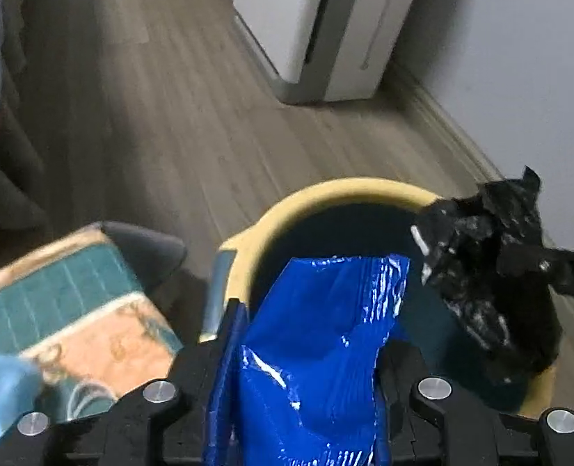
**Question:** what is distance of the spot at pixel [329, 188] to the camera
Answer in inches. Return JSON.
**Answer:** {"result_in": 13.5}

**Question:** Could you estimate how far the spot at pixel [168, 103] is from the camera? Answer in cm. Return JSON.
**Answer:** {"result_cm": 76.8}

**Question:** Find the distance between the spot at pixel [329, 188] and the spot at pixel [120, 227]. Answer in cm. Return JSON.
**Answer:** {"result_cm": 18.5}

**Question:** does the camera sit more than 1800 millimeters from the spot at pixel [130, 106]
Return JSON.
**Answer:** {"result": false}

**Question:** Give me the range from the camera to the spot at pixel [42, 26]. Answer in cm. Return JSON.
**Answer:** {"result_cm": 86.1}

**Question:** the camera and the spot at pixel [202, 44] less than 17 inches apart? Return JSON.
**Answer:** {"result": false}

